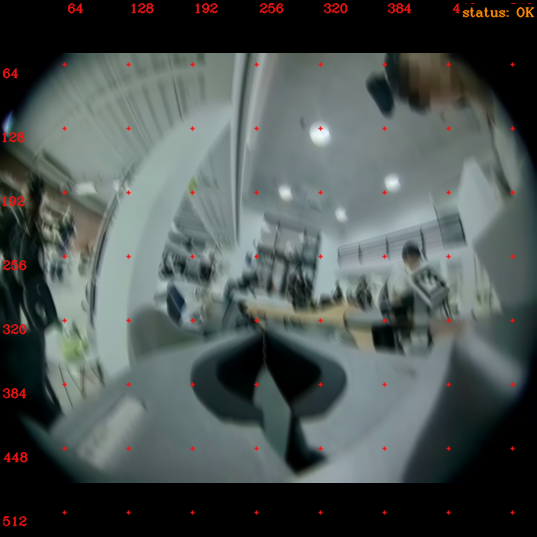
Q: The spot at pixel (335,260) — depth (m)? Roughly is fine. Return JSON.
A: {"value_m": 6.9}
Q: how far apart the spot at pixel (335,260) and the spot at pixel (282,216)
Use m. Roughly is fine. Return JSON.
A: {"value_m": 3.9}
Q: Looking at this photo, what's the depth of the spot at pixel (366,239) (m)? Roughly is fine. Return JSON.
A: {"value_m": 5.4}
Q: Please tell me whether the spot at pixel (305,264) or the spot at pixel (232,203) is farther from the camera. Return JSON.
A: {"value": "spot at pixel (305,264)"}
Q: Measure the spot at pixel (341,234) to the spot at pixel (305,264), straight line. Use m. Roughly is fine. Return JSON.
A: {"value_m": 3.2}
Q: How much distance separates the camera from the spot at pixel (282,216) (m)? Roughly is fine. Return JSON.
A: {"value_m": 6.4}
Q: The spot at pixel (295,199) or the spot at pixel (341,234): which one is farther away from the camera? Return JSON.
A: {"value": "spot at pixel (341,234)"}
